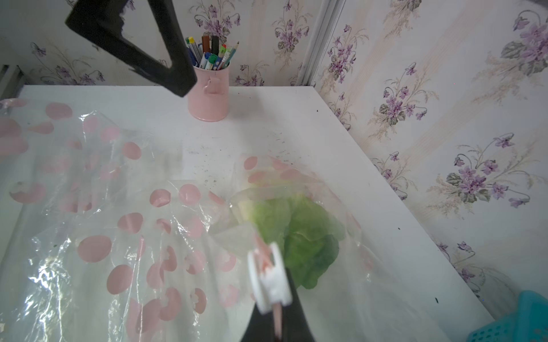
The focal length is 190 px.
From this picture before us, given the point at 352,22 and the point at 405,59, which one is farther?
the point at 352,22

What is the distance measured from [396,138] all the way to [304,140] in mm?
229

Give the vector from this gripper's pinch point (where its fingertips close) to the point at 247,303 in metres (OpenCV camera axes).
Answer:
(-0.039, 0.115, 0.160)

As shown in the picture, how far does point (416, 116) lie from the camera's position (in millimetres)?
436

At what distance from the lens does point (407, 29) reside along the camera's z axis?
426 millimetres

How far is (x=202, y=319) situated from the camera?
227 mm

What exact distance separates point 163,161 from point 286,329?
36.3 centimetres

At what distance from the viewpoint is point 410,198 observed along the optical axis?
1.556 feet

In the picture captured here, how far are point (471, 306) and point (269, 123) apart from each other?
1.726ft

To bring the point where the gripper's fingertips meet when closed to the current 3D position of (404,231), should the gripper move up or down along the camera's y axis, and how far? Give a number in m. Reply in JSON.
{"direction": "down", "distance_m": 0.072}

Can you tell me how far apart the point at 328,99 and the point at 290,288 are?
654 millimetres

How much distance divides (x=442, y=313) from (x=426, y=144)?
303 millimetres

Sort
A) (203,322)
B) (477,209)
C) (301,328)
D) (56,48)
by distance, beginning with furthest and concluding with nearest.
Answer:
(56,48)
(477,209)
(203,322)
(301,328)

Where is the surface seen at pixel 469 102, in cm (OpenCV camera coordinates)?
(36.3, -11.7, 35.9)

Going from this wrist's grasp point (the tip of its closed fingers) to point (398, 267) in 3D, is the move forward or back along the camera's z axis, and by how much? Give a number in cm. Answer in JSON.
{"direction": "forward", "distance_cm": 25.7}

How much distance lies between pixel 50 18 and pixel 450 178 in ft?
2.83

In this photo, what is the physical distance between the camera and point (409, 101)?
0.44 m

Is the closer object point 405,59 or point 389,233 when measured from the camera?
point 389,233

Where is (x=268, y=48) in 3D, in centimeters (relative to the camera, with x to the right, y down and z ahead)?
(-2.3, -34.6, 58.4)

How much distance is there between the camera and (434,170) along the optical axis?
424mm

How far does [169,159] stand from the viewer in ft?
1.17

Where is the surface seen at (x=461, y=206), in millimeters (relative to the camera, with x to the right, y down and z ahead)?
(382, 71, 394)

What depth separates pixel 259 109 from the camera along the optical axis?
52.4cm

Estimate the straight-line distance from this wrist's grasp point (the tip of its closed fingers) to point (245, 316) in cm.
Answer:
20.1

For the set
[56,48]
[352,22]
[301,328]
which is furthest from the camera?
[352,22]

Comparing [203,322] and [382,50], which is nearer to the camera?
[203,322]

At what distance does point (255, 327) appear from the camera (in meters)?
0.06
